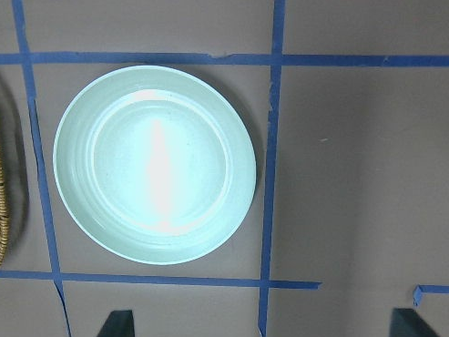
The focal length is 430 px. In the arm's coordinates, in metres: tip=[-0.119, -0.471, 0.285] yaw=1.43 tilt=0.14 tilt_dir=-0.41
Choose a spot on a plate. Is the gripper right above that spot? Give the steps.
Plate: at (155, 160)
Spot straight below the gripper: (257, 160)
Error right in the image: about -0.102 m
Error up in the image: about 0.002 m
Image right, in the arm's axes = (cos(yaw), sin(yaw)) = (cos(1.43), sin(1.43)) = (0.140, 0.990)
Image up, in the arm's axes = (-sin(yaw), cos(yaw)) = (-0.990, 0.140)
Move = error right * image right + error up * image up = -0.102 * (0.140, 0.990) + 0.002 * (-0.990, 0.140) = (-0.016, -0.101) m
New position = tip + move = (-0.119, -0.471) + (-0.016, -0.101) = (-0.135, -0.572) m
Distance to move = sqrt((-0.016)^2 + (-0.101)^2) = 0.102 m
Lined up (within 0.02 m)? 0.102 >= 0.02, so no
